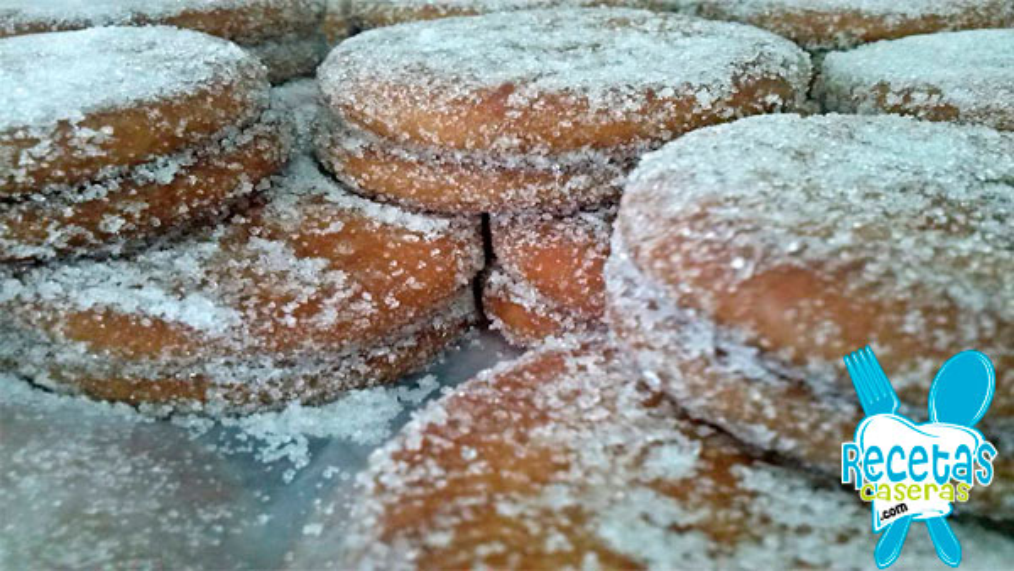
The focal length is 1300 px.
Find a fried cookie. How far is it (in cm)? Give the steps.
Location: (815, 271)
Endpoints: (609, 291), (1011, 254)
Apparent size = sqrt((1011 - 609)^2 + (291 - 254)^2) = 404 px
Actual size ≈ 4.5 cm
Distance from the camera = focal length * actual size / apparent size = 1300 * 4.5 / 404 = 14.5 cm
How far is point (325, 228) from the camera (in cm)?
19.0
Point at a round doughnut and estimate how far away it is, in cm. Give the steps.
Location: (556, 80)
Endpoints: (323, 87), (806, 70)
Apparent size = sqrt((806 - 323)^2 + (87 - 70)^2) = 483 px
Actual size ≈ 6.9 cm
Distance from the camera = focal length * actual size / apparent size = 1300 * 6.9 / 483 = 18.6 cm
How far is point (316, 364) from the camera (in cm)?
18.0
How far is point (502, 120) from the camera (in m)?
0.179
